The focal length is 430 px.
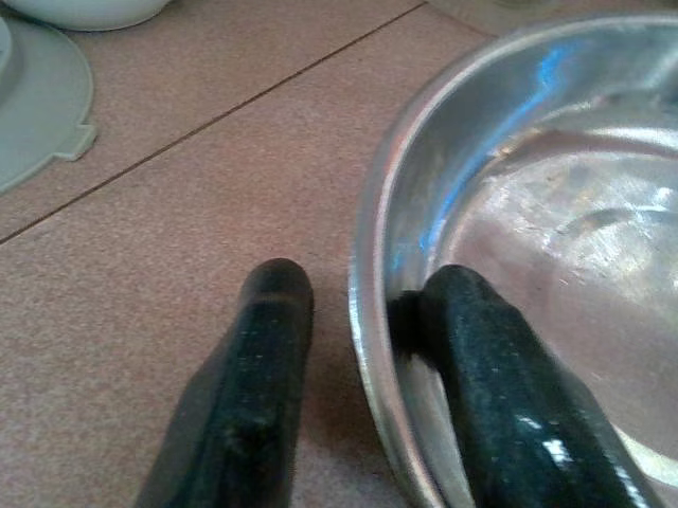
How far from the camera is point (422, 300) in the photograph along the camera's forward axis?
86mm

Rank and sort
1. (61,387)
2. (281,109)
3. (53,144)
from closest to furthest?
(61,387), (53,144), (281,109)

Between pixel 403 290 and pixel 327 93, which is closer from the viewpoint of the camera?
pixel 403 290

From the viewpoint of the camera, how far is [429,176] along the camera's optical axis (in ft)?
0.383

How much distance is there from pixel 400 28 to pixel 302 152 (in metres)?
0.088

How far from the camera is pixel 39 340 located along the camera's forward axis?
9.9 cm

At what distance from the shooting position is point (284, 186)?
131 mm

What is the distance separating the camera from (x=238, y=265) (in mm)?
115

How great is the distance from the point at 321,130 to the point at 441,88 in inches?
1.91

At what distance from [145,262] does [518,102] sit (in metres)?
0.117

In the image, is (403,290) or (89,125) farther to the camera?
(89,125)

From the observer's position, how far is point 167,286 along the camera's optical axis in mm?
109

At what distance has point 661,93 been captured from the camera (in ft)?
0.445

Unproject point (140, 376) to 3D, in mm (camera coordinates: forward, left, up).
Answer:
(97, 47, -28)

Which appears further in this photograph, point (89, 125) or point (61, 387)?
point (89, 125)

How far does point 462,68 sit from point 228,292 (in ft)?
0.280

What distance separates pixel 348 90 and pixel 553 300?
101 mm

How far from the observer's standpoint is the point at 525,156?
5.37 inches

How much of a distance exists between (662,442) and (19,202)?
0.589ft

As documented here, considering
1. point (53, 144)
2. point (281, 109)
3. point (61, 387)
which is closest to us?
point (61, 387)

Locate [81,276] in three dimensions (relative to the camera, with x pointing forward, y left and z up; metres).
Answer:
(0.108, 0.067, -0.006)

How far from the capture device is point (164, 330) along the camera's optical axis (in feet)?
0.339

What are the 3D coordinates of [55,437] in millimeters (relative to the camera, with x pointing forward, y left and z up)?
(89, 61, -39)
